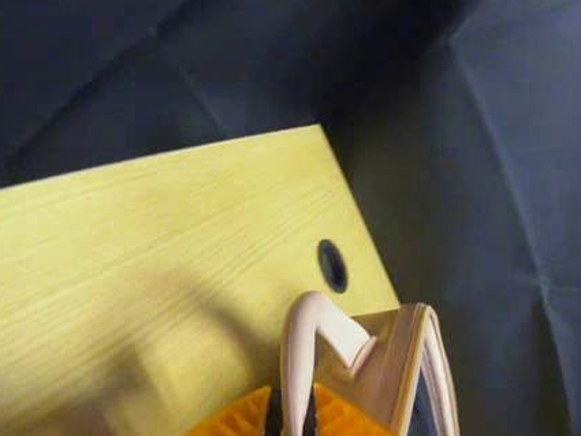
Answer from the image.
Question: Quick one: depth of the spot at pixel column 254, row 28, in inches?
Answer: Around 19.2 in.

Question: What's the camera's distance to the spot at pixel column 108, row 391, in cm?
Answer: About 15.7 cm from the camera.

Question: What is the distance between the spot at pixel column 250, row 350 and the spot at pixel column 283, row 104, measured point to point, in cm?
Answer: It comes to 38.5 cm.

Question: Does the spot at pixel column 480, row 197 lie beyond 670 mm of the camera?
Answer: nope

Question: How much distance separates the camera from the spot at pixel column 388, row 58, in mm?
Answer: Depth: 459 mm.

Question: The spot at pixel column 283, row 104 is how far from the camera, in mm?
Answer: Estimated at 538 mm.

